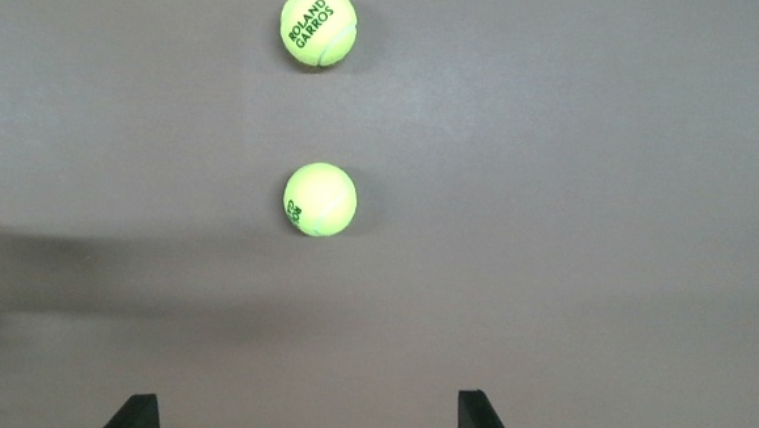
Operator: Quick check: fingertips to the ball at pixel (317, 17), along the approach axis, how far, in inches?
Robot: 11.3 inches.
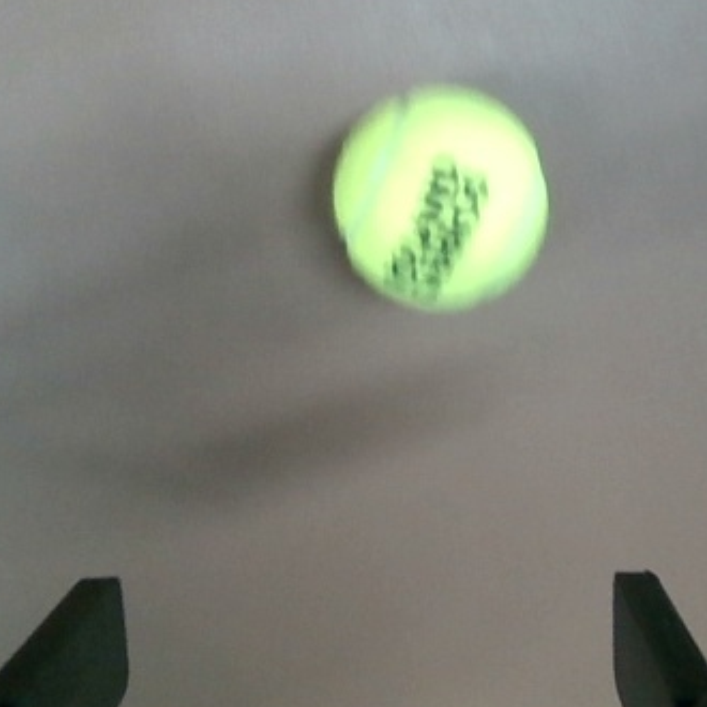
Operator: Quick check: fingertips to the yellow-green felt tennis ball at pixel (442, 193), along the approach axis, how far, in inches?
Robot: 3.2 inches.
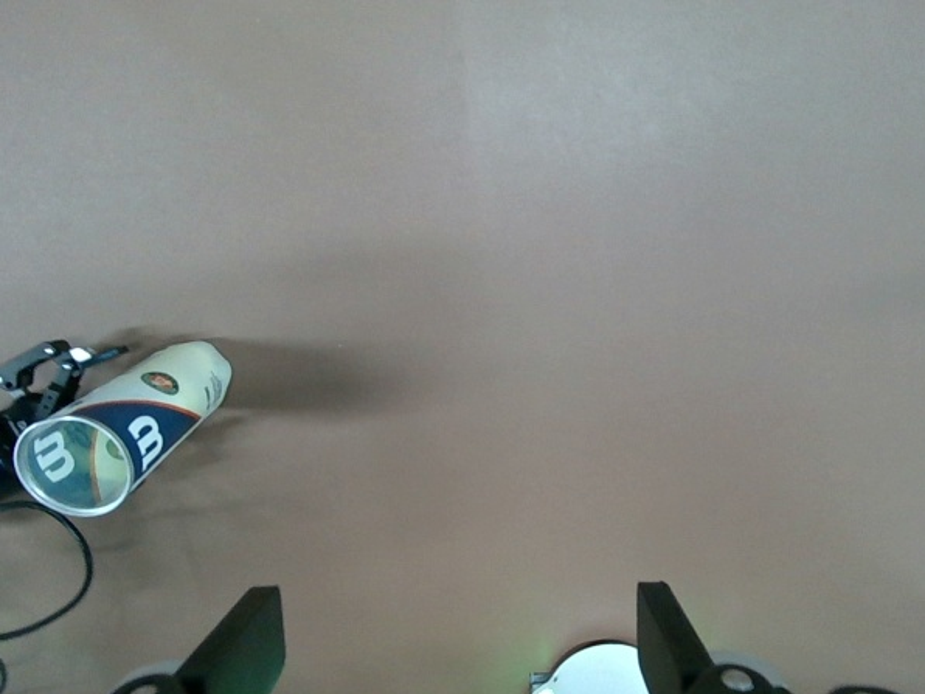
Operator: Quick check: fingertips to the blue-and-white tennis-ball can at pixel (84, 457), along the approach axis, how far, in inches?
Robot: 11.9 inches.
